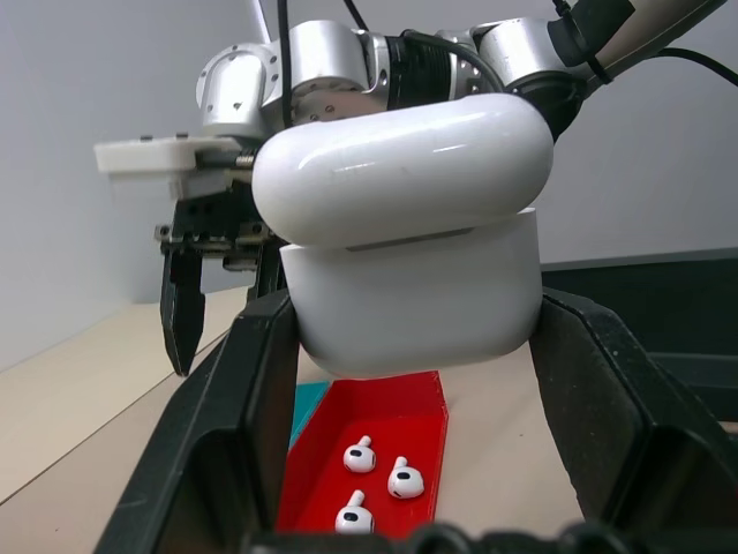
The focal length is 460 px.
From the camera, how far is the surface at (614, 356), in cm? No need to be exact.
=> It's 7 centimeters away.
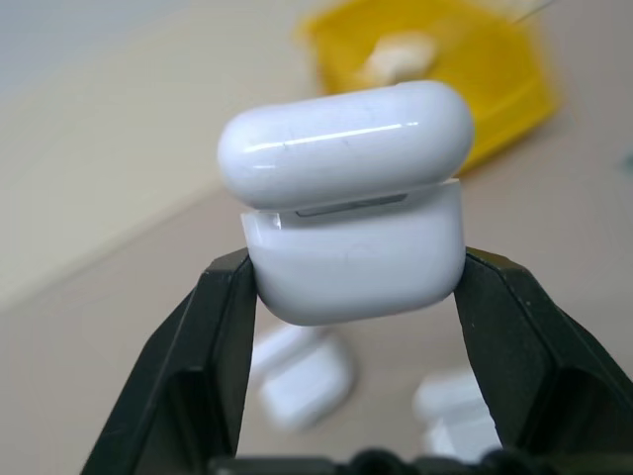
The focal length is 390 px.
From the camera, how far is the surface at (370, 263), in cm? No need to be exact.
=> It's 8 centimeters away.
